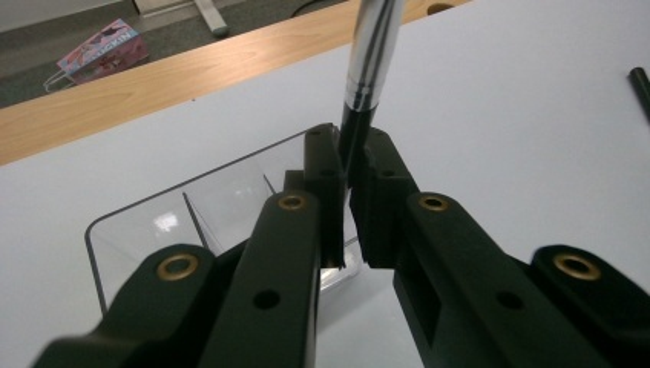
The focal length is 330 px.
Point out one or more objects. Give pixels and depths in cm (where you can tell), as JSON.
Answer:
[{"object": "pink package", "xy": [103, 49], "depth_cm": 118.5}, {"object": "makeup brush", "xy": [371, 52], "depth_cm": 7.9}, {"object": "clear plastic organiser box", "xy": [115, 223]}]

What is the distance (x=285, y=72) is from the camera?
0.348m

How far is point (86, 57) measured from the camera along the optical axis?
3.826 feet

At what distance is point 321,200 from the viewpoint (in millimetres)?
90

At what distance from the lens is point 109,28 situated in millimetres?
1238

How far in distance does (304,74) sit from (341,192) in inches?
11.19

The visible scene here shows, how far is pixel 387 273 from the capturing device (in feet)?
0.797

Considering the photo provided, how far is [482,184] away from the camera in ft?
0.937

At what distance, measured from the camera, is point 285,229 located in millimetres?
72

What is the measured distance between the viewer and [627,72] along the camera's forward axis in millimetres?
368

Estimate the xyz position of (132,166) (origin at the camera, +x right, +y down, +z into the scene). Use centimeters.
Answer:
(-16.3, -1.5, 28.1)

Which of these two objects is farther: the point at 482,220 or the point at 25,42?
the point at 25,42

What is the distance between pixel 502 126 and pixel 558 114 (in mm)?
66

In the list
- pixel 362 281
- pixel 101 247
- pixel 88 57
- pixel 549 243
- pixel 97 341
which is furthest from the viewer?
pixel 88 57

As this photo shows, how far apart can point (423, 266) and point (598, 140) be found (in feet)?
1.141

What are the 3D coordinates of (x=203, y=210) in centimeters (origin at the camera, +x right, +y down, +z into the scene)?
(-6.8, 1.5, 18.6)

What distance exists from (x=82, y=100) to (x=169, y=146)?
140 mm

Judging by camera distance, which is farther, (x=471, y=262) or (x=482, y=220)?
(x=482, y=220)
